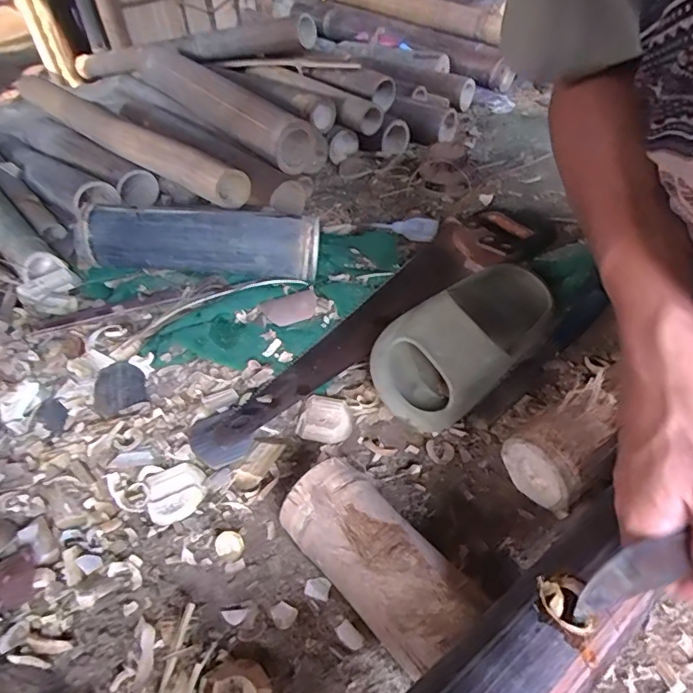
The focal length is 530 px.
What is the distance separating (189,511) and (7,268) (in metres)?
0.40

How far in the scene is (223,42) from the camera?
0.94 metres

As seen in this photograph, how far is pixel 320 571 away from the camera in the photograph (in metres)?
0.40

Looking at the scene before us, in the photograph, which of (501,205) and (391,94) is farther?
(391,94)

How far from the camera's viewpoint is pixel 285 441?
0.48 meters

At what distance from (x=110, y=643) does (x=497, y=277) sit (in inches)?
18.60

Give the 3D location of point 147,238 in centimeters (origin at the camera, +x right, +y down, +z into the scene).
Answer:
(-22.7, -12.3, 59.9)

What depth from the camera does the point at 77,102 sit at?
820 millimetres

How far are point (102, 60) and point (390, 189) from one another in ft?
2.36

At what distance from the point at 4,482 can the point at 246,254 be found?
0.32 meters

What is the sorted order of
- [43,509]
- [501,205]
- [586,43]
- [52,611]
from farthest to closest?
[501,205]
[43,509]
[52,611]
[586,43]

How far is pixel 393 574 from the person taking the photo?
358 mm

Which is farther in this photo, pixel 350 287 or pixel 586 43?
pixel 350 287

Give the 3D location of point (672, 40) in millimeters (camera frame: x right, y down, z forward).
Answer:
(102, -95, 164)

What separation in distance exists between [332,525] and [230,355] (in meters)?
0.22

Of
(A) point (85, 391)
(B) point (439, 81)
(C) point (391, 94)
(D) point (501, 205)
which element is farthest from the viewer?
(B) point (439, 81)

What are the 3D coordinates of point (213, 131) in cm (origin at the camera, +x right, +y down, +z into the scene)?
(-21.6, -35.1, 85.7)

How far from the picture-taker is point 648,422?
253 millimetres

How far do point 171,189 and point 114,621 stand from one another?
57.7cm

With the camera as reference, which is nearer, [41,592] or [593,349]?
[41,592]

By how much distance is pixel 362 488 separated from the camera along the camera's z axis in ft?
1.32

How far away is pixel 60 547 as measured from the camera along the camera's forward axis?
41.5 centimetres

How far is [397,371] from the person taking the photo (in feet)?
1.60
